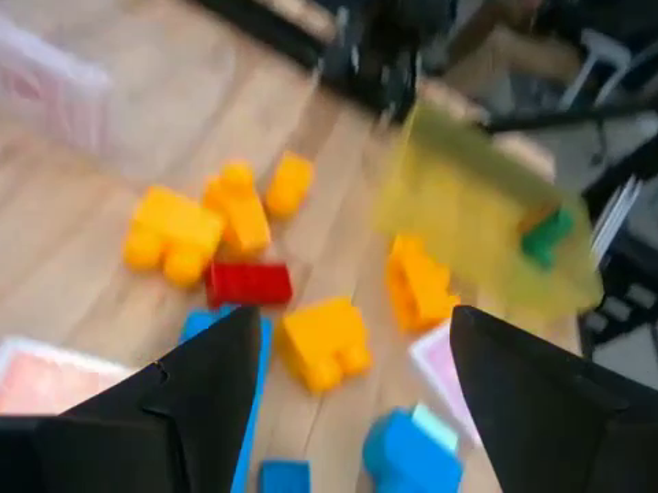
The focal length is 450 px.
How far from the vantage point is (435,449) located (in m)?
0.31

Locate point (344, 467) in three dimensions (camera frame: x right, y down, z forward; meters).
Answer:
(0.011, 0.157, 0.311)

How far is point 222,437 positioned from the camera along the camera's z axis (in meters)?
0.08

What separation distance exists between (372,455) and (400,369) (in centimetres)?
8.8

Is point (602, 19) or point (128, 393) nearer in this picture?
point (128, 393)

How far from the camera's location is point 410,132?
580mm

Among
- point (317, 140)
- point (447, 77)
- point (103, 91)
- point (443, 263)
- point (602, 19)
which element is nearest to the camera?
point (103, 91)

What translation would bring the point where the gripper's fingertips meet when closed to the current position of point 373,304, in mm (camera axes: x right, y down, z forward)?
(33, 34, 301)

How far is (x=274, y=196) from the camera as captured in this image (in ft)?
1.32

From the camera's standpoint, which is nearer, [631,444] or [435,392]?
[631,444]

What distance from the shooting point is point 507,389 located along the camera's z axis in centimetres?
8.0

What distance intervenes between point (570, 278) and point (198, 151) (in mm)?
419

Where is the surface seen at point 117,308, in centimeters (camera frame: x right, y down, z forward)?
(-14.7, 4.3, 30.4)

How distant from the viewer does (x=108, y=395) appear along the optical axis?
6.2 centimetres

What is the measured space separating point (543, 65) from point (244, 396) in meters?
2.40

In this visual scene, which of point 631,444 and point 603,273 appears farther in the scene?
point 603,273

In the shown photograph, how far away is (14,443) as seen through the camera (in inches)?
1.34

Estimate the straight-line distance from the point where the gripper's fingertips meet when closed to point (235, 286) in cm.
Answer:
23.9

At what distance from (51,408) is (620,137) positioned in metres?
3.87

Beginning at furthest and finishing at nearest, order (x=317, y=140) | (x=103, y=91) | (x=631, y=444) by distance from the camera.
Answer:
(x=317, y=140) > (x=103, y=91) > (x=631, y=444)

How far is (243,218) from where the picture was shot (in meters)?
0.36

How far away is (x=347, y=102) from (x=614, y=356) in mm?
1979

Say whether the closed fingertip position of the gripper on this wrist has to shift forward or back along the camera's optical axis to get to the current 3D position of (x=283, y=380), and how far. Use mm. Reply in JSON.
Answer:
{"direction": "forward", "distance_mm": 219}

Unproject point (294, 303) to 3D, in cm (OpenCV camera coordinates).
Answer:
(-3.0, 4.8, 37.3)

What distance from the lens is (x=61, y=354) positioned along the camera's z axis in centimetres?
25.5

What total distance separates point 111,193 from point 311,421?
0.781 feet

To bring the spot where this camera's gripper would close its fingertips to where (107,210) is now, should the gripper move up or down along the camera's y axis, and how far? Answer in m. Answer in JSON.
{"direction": "up", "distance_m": 0.049}
